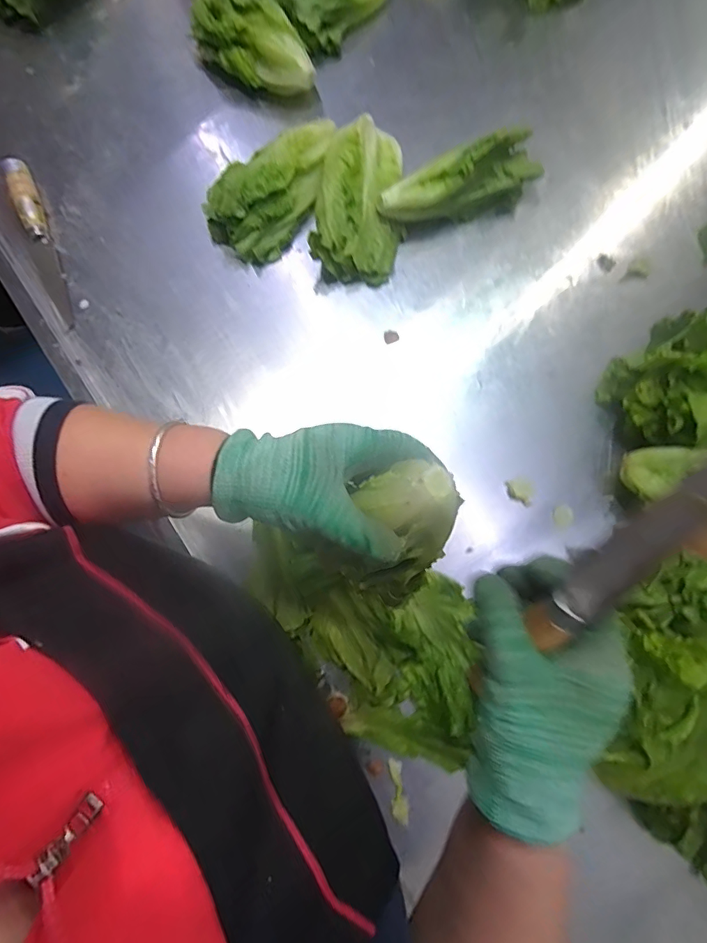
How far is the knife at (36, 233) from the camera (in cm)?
52.9
